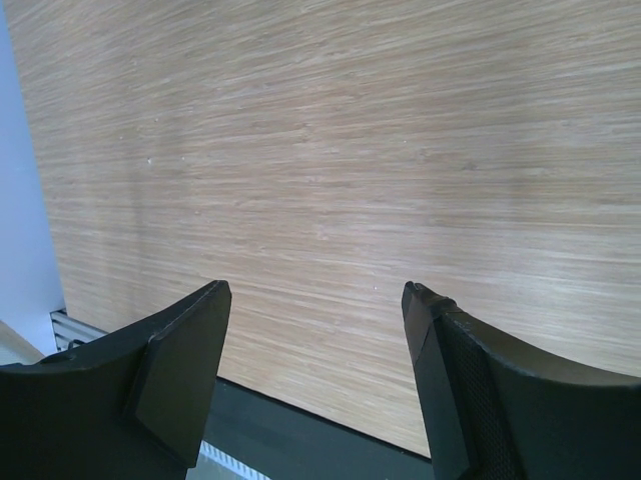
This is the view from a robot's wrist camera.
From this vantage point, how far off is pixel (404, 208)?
299 mm

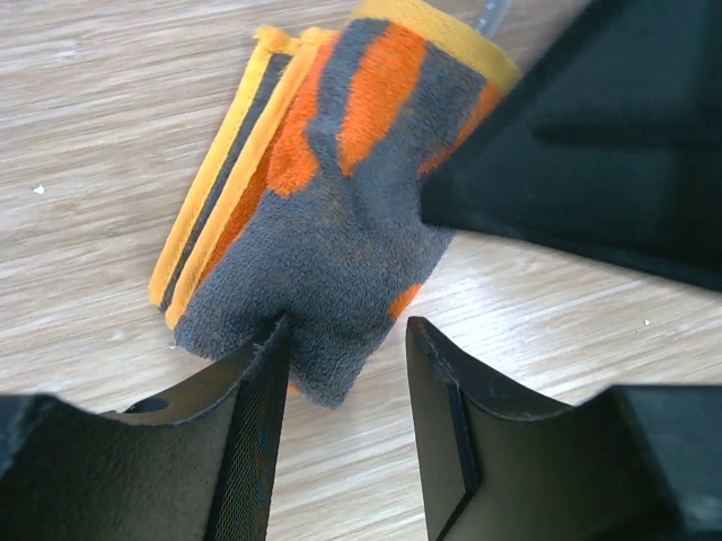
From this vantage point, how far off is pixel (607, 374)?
200 mm

